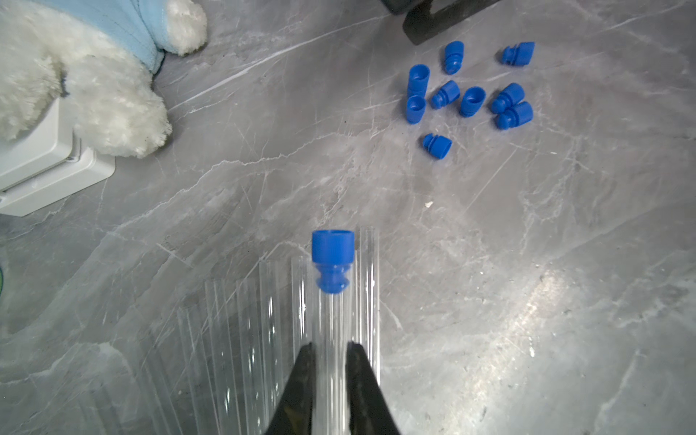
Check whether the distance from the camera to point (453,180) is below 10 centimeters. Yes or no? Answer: No.
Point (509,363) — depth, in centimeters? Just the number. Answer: 16.6
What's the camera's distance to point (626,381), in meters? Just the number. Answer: 0.152
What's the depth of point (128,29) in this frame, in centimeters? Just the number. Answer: 25.4
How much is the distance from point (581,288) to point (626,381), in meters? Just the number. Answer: 0.055
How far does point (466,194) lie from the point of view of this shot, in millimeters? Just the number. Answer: 195
